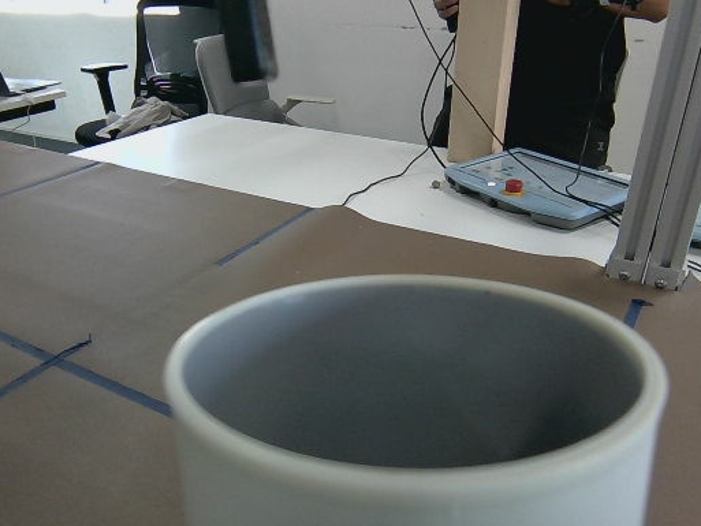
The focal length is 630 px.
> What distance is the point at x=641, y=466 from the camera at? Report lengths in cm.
12.1 cm
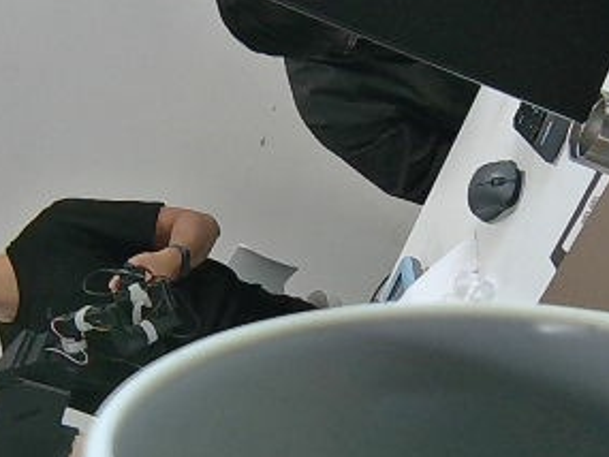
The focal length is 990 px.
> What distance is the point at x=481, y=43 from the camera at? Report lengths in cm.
69.6 cm
